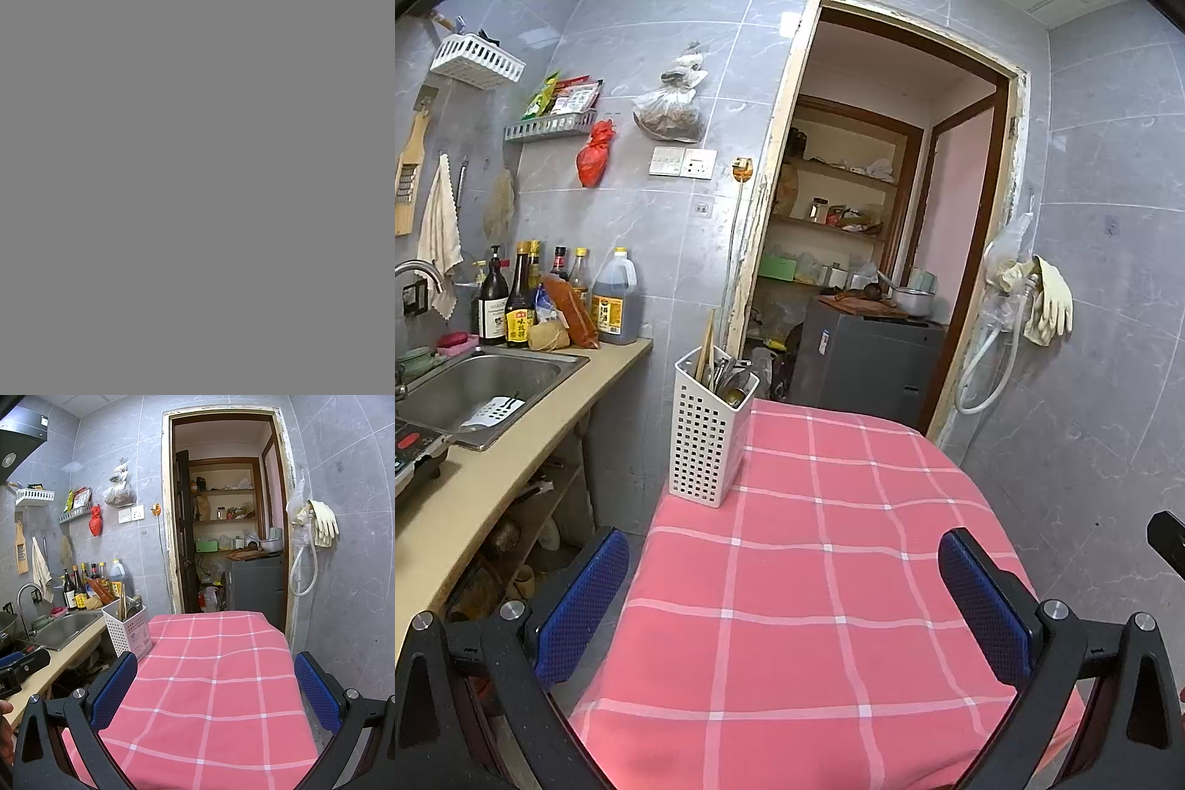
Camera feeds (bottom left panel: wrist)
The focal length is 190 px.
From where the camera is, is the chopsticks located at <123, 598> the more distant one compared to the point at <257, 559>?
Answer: No.
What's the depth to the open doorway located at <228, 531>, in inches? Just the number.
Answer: 89.1
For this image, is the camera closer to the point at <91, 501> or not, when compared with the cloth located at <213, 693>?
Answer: No.
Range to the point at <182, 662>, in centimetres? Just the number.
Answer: 48.4
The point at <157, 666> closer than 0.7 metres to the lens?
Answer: Yes.
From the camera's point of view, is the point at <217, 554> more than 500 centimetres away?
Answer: No.
